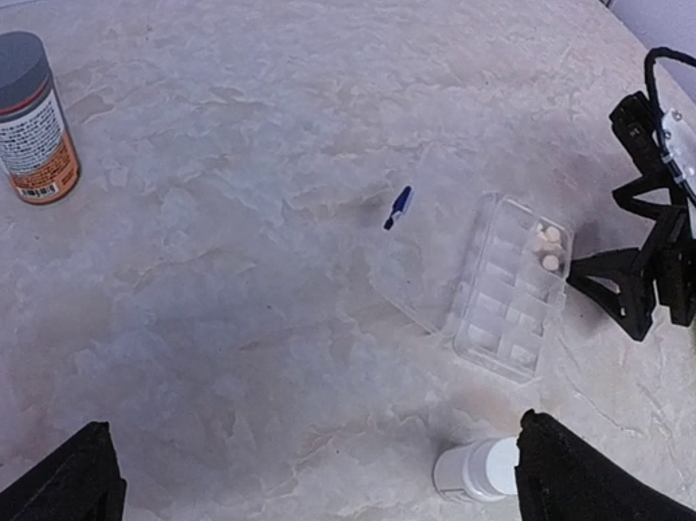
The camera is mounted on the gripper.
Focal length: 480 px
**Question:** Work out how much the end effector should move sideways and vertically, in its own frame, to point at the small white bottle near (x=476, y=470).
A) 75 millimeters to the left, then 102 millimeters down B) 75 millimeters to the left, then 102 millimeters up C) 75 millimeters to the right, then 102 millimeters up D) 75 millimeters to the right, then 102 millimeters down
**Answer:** D

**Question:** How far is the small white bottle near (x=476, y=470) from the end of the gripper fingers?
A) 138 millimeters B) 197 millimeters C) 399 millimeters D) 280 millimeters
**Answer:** A

